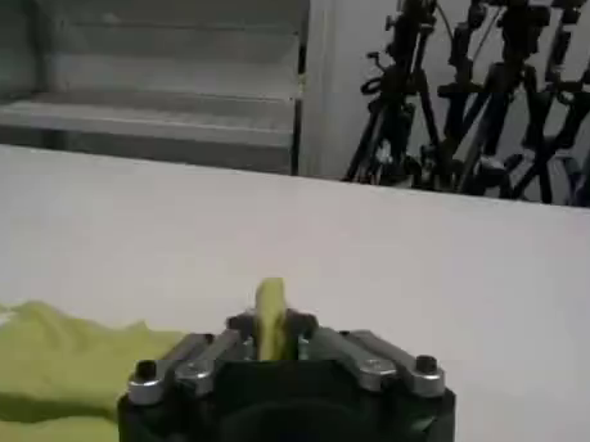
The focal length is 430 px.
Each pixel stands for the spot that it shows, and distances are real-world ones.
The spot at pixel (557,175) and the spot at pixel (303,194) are 1.14 m apart.
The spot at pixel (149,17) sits 1.31 m from the camera.
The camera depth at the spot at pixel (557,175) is 1.35 m.
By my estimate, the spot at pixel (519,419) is 0.25 m from the camera.
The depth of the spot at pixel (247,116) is 1.19 m.
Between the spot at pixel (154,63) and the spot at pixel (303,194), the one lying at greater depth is the spot at pixel (154,63).
